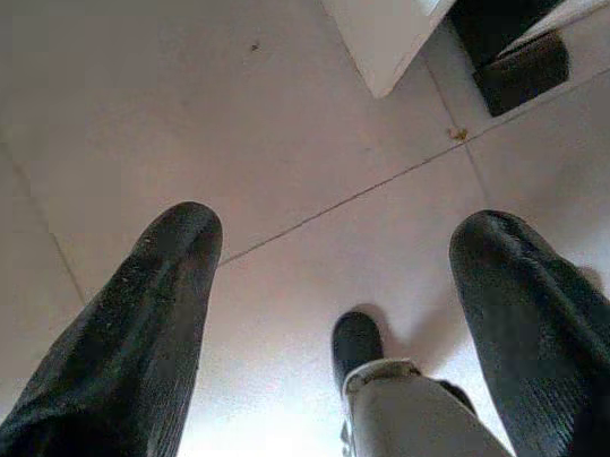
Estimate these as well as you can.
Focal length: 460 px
Range to the spot at x=525, y=355? about 0.074 meters
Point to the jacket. I can't see the jacket here.
